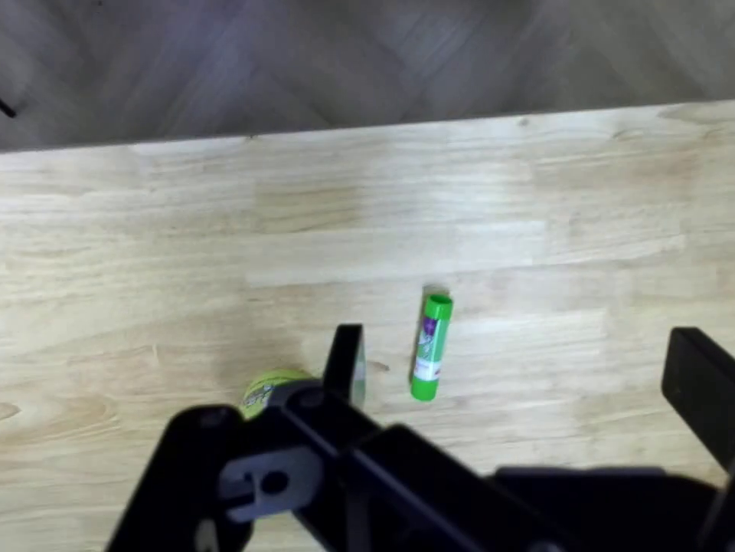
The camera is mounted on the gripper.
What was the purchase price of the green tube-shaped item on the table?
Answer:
The photo cannot show that.
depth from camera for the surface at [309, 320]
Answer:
54.4 cm
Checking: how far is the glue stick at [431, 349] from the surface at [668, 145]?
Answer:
27.8 cm
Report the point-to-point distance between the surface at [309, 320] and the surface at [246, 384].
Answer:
9.7 cm
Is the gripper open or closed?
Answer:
The gripper is open, with its two fingers set well apart.
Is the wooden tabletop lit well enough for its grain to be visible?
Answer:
Yes, the tabletop is brightly lit and its grain is visible.
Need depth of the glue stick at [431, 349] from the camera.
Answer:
52.4 cm
